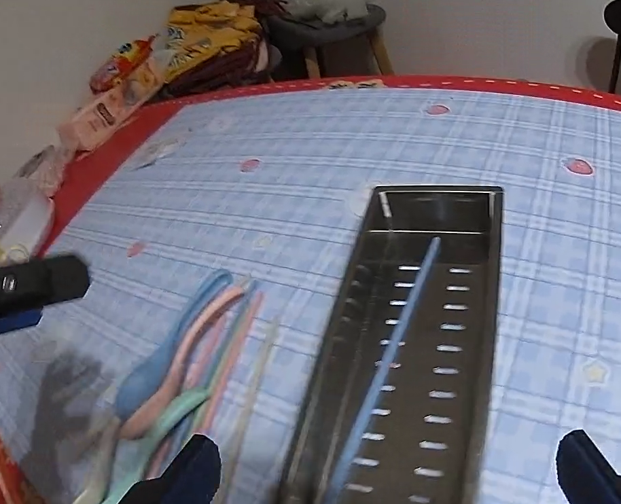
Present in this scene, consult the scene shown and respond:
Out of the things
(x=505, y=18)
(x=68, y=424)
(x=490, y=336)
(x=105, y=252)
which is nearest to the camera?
(x=490, y=336)

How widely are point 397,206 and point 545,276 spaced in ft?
0.399

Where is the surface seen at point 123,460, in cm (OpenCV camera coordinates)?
(-15.1, 14.9, 26.9)

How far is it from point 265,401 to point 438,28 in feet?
3.966

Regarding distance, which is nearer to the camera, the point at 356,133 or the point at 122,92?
the point at 356,133

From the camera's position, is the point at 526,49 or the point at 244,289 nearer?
the point at 244,289

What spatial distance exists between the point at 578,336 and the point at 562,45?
1105 millimetres

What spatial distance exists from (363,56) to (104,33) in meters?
0.791

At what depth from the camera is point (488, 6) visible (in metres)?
0.972

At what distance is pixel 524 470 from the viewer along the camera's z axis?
7.02 inches

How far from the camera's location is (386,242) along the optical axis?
319mm

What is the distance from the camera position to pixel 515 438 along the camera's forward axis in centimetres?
19.2

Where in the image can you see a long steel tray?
(477, 285)

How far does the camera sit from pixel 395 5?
3.635 ft

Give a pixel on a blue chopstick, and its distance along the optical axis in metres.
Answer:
(372, 401), 0.239 metres

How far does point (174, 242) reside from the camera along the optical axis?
0.435 meters

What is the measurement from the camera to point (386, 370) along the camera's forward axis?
0.250 m

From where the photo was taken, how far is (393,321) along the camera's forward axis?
0.273 meters

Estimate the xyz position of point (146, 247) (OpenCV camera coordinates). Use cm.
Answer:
(-18.6, -1.0, 44.8)
